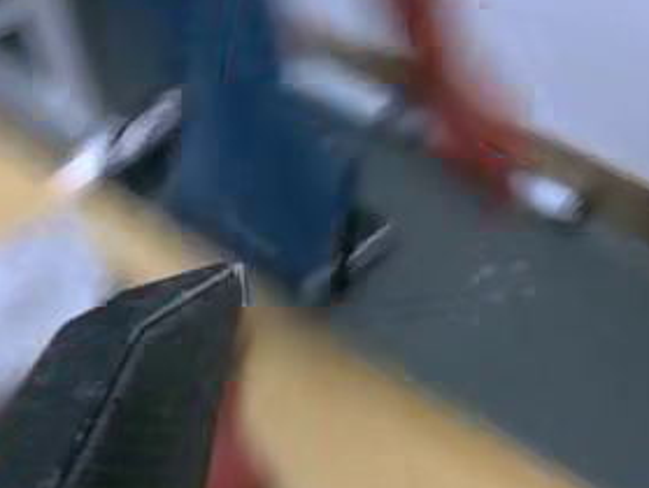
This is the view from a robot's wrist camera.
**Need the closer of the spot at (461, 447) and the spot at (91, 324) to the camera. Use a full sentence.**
Looking at the spot at (461, 447) and the spot at (91, 324), what sits nearer the lens is the spot at (91, 324).

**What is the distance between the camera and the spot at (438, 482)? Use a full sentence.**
From the viewpoint of this photo, the spot at (438, 482) is 10.1 inches away.

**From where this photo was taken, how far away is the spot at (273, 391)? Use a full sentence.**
The spot at (273, 391) appears at a camera distance of 11.4 inches.

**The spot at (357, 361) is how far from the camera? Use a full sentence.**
The distance between the lens and the spot at (357, 361) is 12.1 inches.

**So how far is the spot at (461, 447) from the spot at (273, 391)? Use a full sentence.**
The Euclidean distance from the spot at (461, 447) to the spot at (273, 391) measures 2.4 inches.

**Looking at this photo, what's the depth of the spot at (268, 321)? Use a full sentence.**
Measured from the camera, the spot at (268, 321) is 12.2 inches away.

